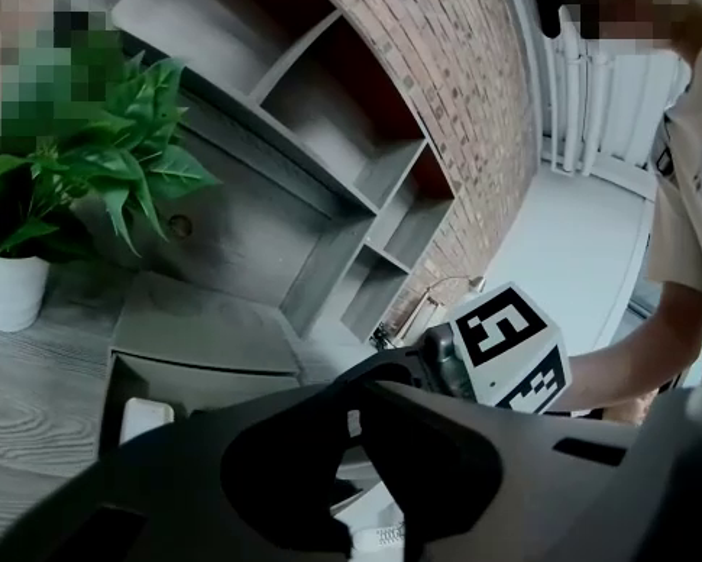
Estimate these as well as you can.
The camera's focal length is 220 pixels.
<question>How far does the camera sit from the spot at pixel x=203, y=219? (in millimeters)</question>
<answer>369 mm</answer>
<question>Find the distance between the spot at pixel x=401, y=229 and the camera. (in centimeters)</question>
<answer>71.2 cm</answer>
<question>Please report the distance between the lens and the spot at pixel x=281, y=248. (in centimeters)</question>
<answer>50.2 cm</answer>
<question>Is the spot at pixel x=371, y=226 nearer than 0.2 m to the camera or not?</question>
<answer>no</answer>
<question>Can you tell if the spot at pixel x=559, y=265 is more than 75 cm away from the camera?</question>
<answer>yes</answer>
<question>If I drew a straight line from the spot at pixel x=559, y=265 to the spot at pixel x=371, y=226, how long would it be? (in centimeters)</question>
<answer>186.4 cm</answer>
